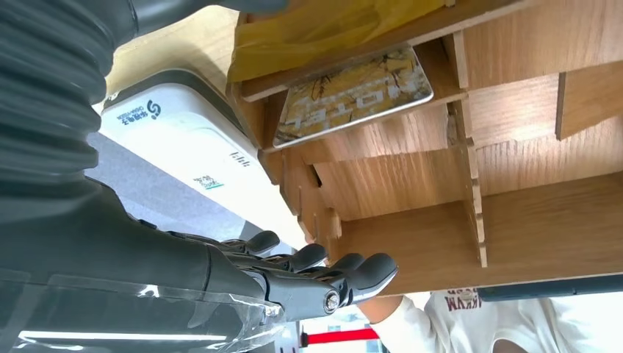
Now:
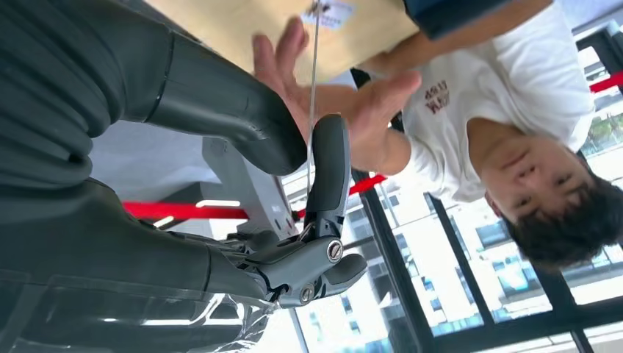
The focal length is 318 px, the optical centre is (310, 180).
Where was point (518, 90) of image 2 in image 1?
[565, 338]
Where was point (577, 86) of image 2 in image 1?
out of view
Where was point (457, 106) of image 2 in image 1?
[487, 316]
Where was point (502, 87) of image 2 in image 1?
[544, 320]
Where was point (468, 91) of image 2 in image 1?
[505, 306]
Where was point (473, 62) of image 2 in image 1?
hidden
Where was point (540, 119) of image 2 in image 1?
out of view
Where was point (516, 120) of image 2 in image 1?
out of view
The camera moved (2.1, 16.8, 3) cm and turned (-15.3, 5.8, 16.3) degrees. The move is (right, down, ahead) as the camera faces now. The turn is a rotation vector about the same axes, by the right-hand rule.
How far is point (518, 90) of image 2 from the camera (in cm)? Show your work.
Same point in image 1: (565, 338)
Lens distortion: small
Corrected for the turn = (565, 338) rotated by (15.3, -5.8, -16.3) degrees = (521, 175)
Parallax in y = 175 − 90 = 85 px
Pixels from centre = 175 − 180 = -5 px
Depth = (focal length × move down − pixels from centre × move ahead) / parallax = (318 × 16.8 − (-5) × 3) / 85 = (5342.4 − (-15)) / 85 = 5357.4 / 85 = 63.0 cm
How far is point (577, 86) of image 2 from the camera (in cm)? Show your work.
Same point in image 1: out of view, so can't triangulate
Estimated depth ≈ 55.7 cm
